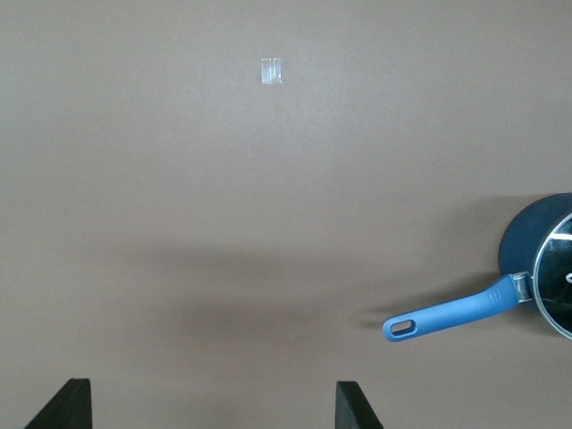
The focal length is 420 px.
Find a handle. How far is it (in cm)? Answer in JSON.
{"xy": [500, 297], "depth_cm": 45.6}
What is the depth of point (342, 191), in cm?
53.1
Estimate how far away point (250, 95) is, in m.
0.52
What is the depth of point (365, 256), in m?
0.54
